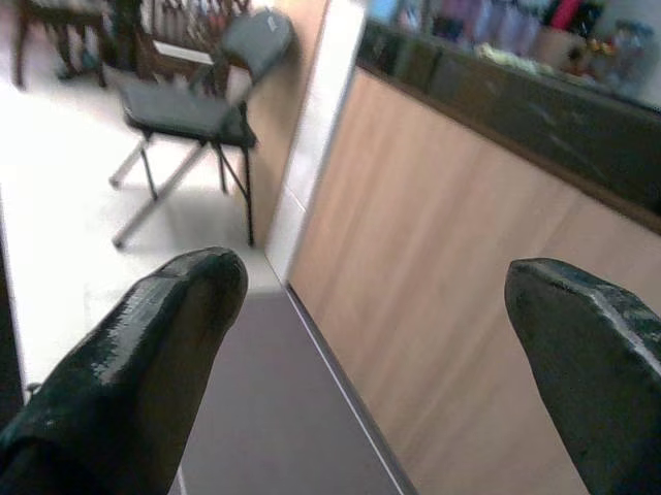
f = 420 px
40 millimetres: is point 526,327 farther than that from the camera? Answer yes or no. yes
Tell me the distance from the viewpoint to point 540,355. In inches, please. 3.5 inches
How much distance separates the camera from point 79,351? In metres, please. 0.061 metres
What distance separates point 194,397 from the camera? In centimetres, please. 7.9 centimetres
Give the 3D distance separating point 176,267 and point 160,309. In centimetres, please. 1.4 centimetres
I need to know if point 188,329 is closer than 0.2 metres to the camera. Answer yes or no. yes
